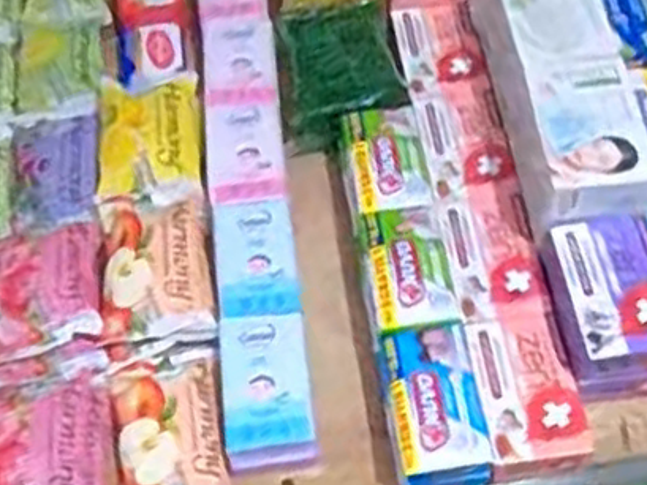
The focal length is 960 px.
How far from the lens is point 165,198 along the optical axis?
0.615 m

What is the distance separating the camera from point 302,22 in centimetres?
69.3

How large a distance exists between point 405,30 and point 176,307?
0.901 feet

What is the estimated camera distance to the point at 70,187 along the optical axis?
649 millimetres

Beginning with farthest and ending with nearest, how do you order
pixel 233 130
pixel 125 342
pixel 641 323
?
1. pixel 233 130
2. pixel 125 342
3. pixel 641 323

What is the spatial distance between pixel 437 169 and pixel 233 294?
159 mm

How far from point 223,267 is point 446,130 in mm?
179

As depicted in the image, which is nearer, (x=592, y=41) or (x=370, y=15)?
(x=592, y=41)

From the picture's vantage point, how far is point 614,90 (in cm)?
57.4

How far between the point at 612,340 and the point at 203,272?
24.3cm

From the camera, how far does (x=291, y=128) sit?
653 millimetres

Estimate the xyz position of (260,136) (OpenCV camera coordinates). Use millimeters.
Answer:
(-42, -70, 641)

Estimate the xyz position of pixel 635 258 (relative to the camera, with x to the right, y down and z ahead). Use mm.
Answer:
(180, 9, 552)

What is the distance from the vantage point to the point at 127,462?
0.532m

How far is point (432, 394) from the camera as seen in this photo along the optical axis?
52.2 centimetres

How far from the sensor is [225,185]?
62.0cm

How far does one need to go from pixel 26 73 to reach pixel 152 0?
0.108 m

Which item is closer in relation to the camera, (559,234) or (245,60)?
(559,234)

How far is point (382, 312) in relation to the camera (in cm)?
55.3

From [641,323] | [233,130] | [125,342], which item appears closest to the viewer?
[641,323]

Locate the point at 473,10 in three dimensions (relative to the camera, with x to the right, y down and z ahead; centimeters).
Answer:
(10.9, -16.9, 70.4)

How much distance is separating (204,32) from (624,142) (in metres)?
0.316

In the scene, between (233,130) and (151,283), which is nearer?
(151,283)
